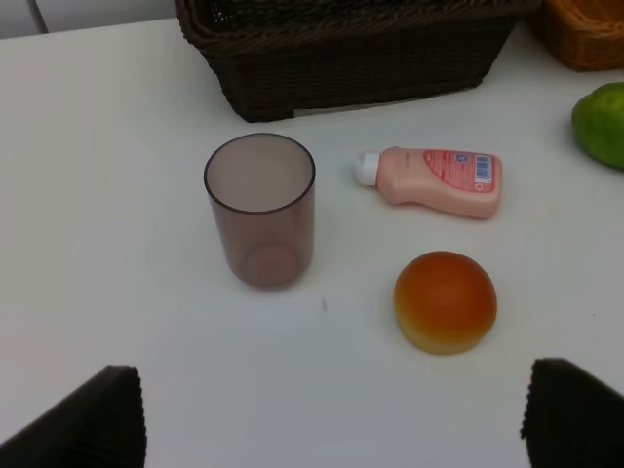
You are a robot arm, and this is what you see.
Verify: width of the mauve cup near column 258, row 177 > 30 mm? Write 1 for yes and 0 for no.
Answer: 1
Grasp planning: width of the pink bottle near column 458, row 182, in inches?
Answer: 1.7 in
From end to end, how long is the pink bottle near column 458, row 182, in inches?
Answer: 4.4 in
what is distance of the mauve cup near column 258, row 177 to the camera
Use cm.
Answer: 39.0 cm
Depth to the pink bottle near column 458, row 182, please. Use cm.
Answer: 44.7 cm
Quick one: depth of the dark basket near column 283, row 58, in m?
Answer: 0.464 m
